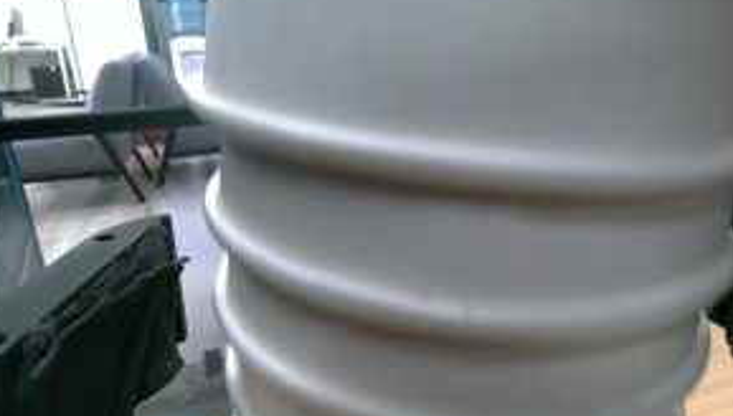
### Between the point at (199, 295) and the point at (87, 211), which is nearer the lens?
The point at (199, 295)

### How distant is the point at (87, 211) from the point at (318, 287)? Use meters.
Around 3.33 m

### Tell me how far into the scene the point at (6, 156) sits, measured from the camera. Use meters.
Around 1.70 m

